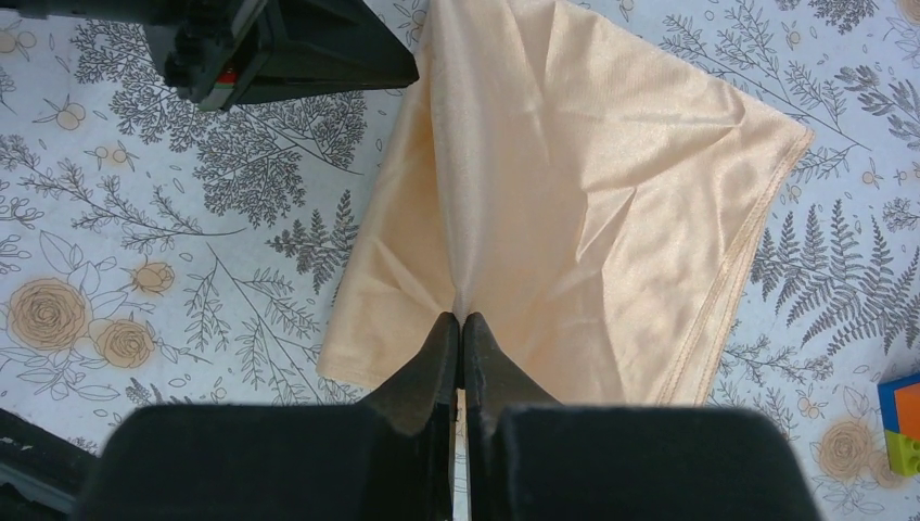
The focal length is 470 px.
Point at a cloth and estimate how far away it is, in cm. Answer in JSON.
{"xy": [586, 165], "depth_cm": 27.2}
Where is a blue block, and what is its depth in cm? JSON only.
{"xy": [886, 388], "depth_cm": 32.1}
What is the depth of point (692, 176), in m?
0.281
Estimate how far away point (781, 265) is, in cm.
31.0
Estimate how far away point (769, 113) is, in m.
0.285
